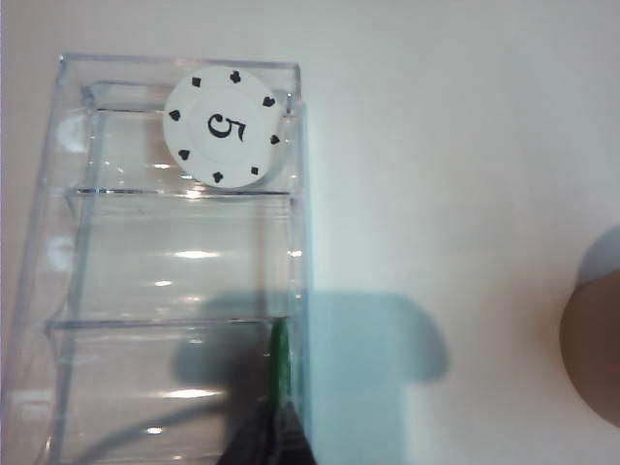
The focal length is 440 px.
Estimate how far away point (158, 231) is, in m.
0.149
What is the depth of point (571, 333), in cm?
14.9
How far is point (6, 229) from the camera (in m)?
0.145
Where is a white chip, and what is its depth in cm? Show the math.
Pixel: (223, 115)
Opposite edges: (222, 67), (222, 187)
Apparent span = 187 − 67 = 120 px
Real span ≈ 3.9 cm
Distance = focal length × real span ÷ apparent span = 440 × 3.9 ÷ 120 = 14.3 cm
